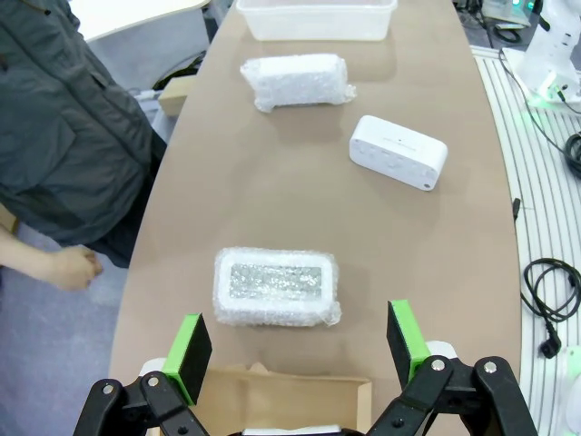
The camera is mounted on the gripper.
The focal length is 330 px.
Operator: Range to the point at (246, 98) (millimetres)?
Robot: 590 millimetres.
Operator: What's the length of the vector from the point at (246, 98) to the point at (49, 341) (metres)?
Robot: 1.732 metres.
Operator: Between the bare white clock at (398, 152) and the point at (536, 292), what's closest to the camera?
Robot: The bare white clock at (398, 152).
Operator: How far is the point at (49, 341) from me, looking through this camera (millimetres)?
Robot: 1381 millimetres.
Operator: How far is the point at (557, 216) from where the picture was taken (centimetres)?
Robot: 54.9 centimetres.
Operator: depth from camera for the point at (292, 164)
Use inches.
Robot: 20.3 inches.
